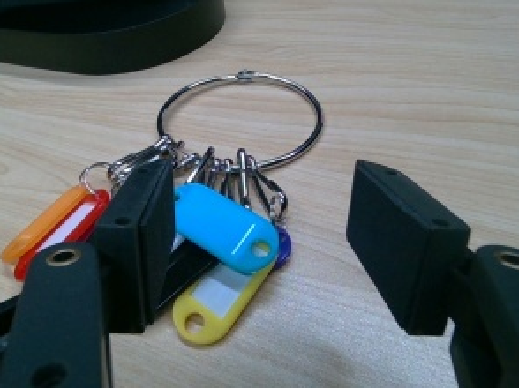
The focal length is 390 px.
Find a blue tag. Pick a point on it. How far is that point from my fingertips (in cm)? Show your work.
Where the fingertips would meet: pixel (260, 198), depth ≈ 11.2 cm
Blue tag: pixel (230, 231), depth ≈ 13.6 cm
Forward = object depth − fingertip depth = 13.6 − 11.2 = 2.4 cm
Right of the fingertips ≈ -0.9 cm
Down from the fingertips ≈ 1.3 cm
Straight-line distance = √(forward² + right² + down²) = √(2.4² + (-0.9)² + 1.3²) = 2.9 cm
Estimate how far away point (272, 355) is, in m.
0.123
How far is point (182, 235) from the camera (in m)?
0.143
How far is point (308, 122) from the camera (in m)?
0.204
